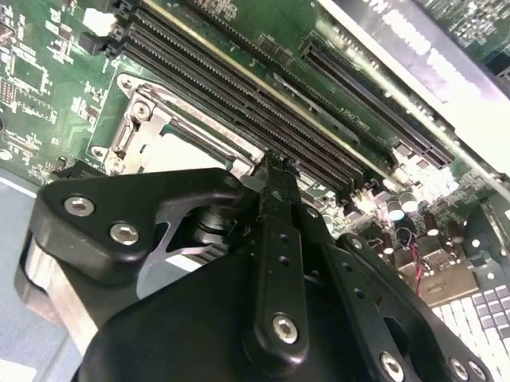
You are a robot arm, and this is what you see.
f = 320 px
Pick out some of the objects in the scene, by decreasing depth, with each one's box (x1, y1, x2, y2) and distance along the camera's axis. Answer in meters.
1. black capacitor: [381, 232, 394, 255], 0.196 m
2. black capacitor: [447, 220, 464, 244], 0.183 m
3. black capacitor: [394, 215, 417, 248], 0.183 m
4. black capacitor: [423, 212, 439, 236], 0.180 m
5. silver metal bracket: [91, 74, 264, 178], 0.175 m
6. green motherboard: [0, 0, 509, 233], 0.170 m
7. black RAM slot: [302, 40, 453, 168], 0.125 m

